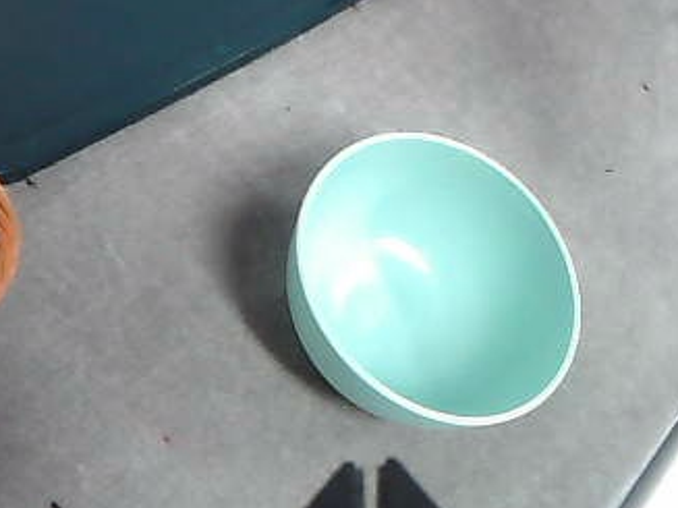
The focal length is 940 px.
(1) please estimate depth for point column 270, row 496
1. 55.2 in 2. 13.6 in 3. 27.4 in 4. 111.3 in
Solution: 2.
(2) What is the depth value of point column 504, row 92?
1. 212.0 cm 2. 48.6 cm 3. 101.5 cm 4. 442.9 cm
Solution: 2.
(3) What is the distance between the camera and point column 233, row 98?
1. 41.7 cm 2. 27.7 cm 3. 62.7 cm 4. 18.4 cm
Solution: 1.
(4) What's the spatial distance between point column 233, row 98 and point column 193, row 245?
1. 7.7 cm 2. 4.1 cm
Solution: 1.
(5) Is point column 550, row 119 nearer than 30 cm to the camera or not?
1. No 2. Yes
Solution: 1.
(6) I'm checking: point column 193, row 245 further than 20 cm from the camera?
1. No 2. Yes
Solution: 2.
